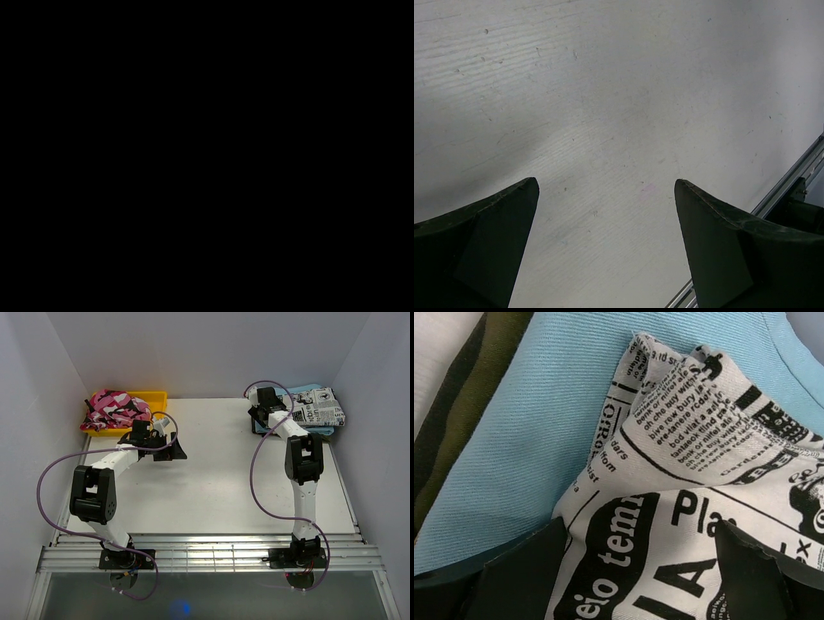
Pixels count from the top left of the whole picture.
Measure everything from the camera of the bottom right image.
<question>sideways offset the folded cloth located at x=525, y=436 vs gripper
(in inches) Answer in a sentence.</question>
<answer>The lateral move that lines the hand up with the folded cloth located at x=525, y=436 is 1.8 in left.</answer>
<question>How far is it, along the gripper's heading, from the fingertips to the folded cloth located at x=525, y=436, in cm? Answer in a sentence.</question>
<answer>The axial distance from the jaws to the folded cloth located at x=525, y=436 is 1.3 cm.</answer>
